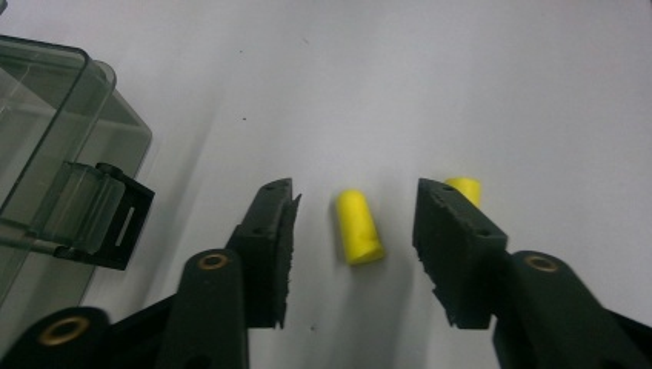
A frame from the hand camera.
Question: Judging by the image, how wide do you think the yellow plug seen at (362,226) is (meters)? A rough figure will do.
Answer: 0.01 meters.

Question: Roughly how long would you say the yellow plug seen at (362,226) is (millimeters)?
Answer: 25 millimeters.

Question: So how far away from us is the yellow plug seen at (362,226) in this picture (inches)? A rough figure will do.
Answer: 4 inches.

